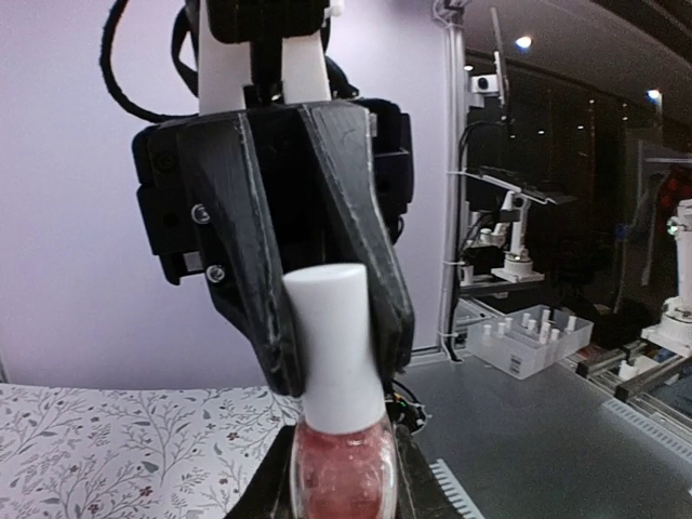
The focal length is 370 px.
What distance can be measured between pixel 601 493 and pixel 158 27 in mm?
995

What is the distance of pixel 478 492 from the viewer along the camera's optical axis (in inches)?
14.49

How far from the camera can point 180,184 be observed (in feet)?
0.379

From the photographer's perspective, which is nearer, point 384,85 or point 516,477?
point 516,477

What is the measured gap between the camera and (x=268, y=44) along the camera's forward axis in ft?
0.345

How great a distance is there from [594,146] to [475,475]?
14.241 feet

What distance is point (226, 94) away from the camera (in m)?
0.122

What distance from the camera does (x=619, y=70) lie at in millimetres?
2913

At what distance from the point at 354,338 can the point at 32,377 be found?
887mm

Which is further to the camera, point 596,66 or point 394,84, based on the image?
point 596,66

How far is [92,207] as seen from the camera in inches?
22.17

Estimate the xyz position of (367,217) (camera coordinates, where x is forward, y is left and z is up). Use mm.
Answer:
(77, -5, 8)

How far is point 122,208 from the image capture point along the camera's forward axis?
0.578 metres

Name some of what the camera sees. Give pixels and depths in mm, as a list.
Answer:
- bottle (336, 481): 62 mm

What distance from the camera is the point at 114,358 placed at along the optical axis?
2.024 feet

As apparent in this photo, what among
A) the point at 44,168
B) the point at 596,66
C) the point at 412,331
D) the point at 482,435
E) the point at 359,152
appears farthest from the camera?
the point at 596,66

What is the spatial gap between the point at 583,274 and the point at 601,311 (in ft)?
7.122

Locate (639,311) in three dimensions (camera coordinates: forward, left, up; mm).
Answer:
(1128, -1184, -229)
